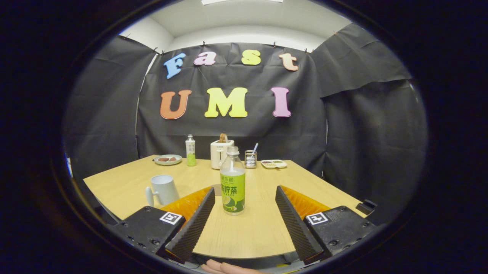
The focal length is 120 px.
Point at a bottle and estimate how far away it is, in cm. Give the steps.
Pixel: (232, 182)
Endpoints: (220, 180), (245, 180)
Span in pixels = 245 - 220 = 25 px
Real span ~ 5.8 cm
Distance = focal length * real span / span in pixels = 120 * 5.8 / 25 = 27.8 cm
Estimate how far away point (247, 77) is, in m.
0.948
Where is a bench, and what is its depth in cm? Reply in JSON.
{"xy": [259, 224], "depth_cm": 23.0}
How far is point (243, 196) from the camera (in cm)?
28.1
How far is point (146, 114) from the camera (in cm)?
83.1
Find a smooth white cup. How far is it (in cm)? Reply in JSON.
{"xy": [164, 189], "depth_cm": 25.2}
